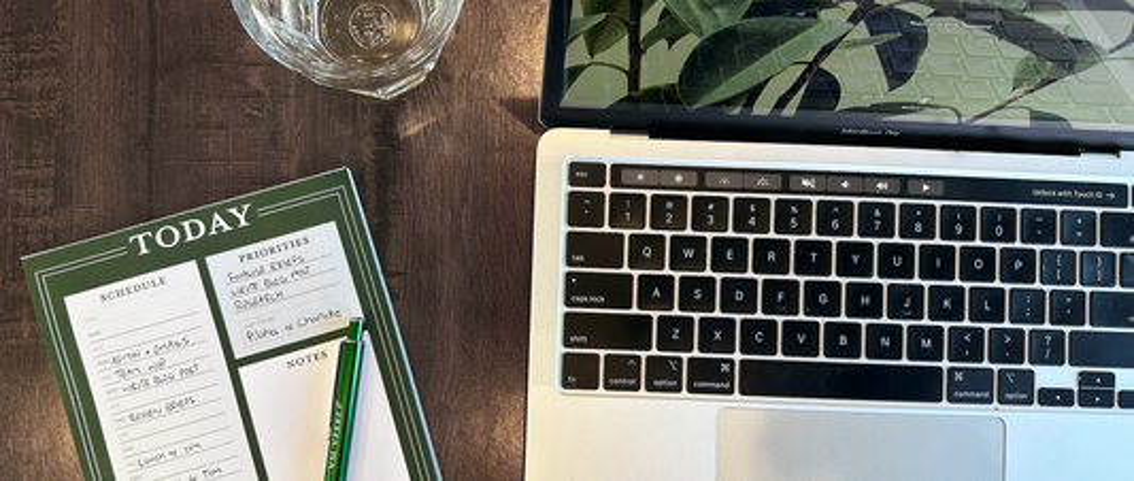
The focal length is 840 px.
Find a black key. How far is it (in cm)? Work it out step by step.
Pixel: (841, 382)
Endpoints: (741, 377), (943, 386)
Size in the image = sqrt((943 - 741)^2 + (386 - 377)^2) = 202 px
Physical size ≈ 9.2 cm
Depth = focal length * physical size / size in the image = 840 * 9.2 / 202 = 38.3 cm
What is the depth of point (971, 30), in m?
0.385
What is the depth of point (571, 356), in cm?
38.0
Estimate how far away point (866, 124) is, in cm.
38.8
